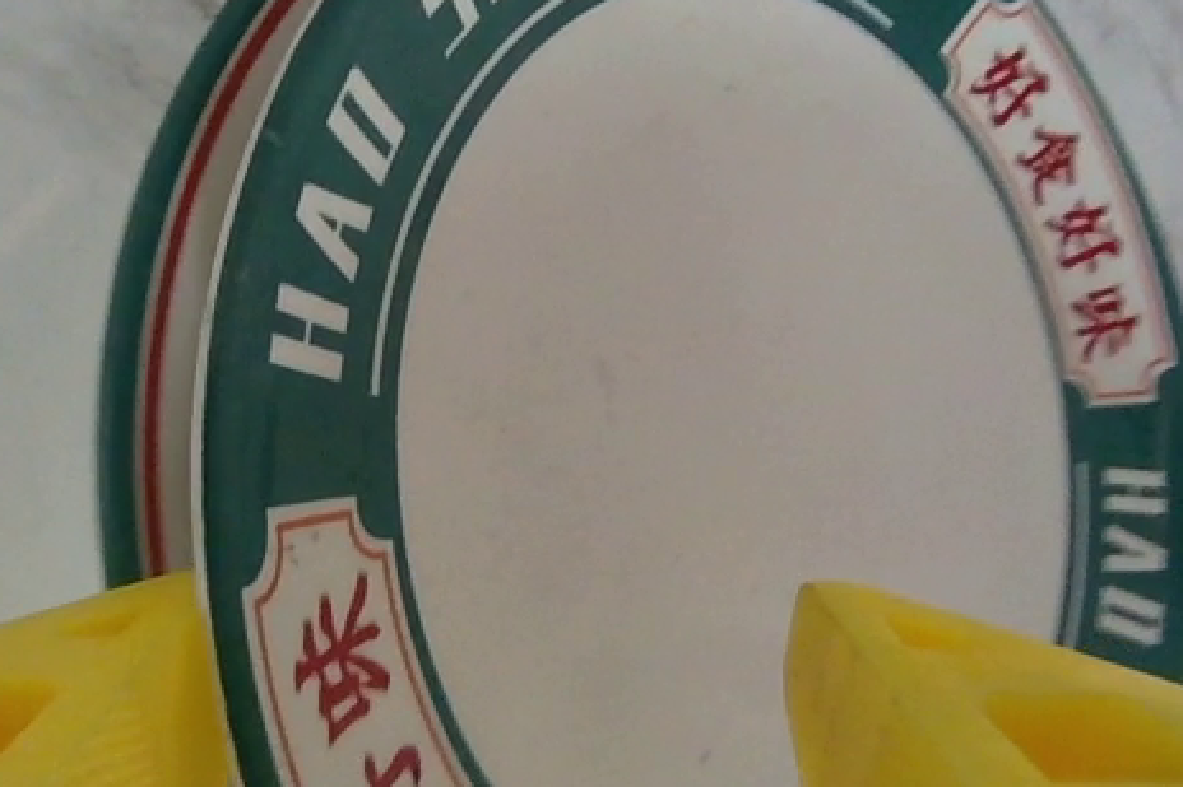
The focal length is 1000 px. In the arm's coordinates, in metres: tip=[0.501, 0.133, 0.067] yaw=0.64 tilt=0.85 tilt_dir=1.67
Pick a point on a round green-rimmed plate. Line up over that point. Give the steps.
Round green-rimmed plate: at (169, 245)
Spot straight below the gripper: (330, 588)
Error right in the image ≈ -0.031 m
Error up in the image ≈ 0.039 m
Image right, in the arm's axes = (cos(yaw), sin(yaw)) = (cos(0.64), sin(0.64)) = (0.802, 0.597)
Image up, in the arm's axes = (-sin(yaw), cos(yaw)) = (-0.597, 0.802)
Move = error right × image right + error up × image up = -0.031 × (0.802, 0.597) + 0.039 × (-0.597, 0.802) = (-0.048, 0.013) m
New position = tip + move = (0.501, 0.133) + (-0.048, 0.013) = (0.453, 0.146) m
Length of the move = √((-0.048)² + 0.013²) = 0.050 m
Lined up already (within 0.02 m)? 0.050 ≥ 0.02, so no
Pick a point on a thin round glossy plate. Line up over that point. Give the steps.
Thin round glossy plate: at (692, 261)
Spot straight below the gripper: (330, 588)
Error right in the image ≈ 0.052 m
Error up in the image ≈ 0.051 m
Image right, in the arm's axes = (cos(yaw), sin(yaw)) = (cos(0.64), sin(0.64)) = (0.802, 0.597)
Image up, in the arm's axes = (-sin(yaw), cos(yaw)) = (-0.597, 0.802)
Move = error right × image right + error up × image up = 0.052 × (0.802, 0.597) + 0.051 × (-0.597, 0.802) = (0.011, 0.072) m
New position = tip + move = (0.501, 0.133) + (0.011, 0.072) = (0.512, 0.205) m
Length of the move = √(0.011² + 0.072²) = 0.073 m
Lined up already (within 0.02 m)? 0.073 ≥ 0.02, so no
